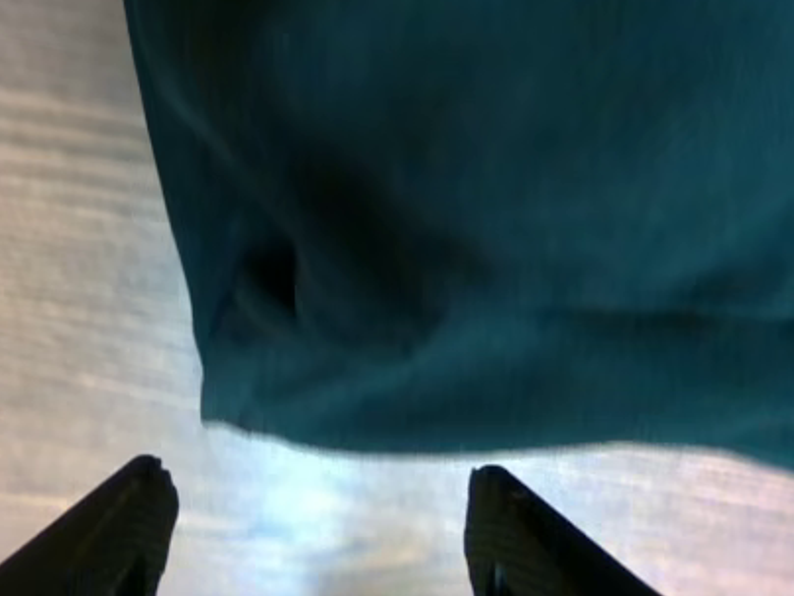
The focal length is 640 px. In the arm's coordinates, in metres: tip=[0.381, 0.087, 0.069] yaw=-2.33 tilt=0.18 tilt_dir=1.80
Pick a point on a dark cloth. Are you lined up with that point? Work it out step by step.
Dark cloth: pixel (547, 132)
Going straight down, the gripper lands at: (348, 230)
Offset right in the image ≈ 0.042 m
Offset up in the image ≈ 0.029 m
Image right, in the arm's axes = (cos(yaw), sin(yaw)) = (cos(-2.33), sin(-2.33)) = (-0.688, -0.725)
Image up, in the arm's axes = (-sin(yaw), cos(yaw)) = (0.725, -0.688)
Move = offset right * image right + offset up * image up = 0.042 * (-0.688, -0.725) + 0.029 * (0.725, -0.688) = (-0.008, -0.050) m
Goal = tip + move = (0.381, 0.087) + (-0.008, -0.050) = (0.373, 0.037) m
Length of the move = sqrt((-0.008)^2 + (-0.050)^2) = 0.051 m
Lined up (within 0.02 m)? 0.051 >= 0.02, so no
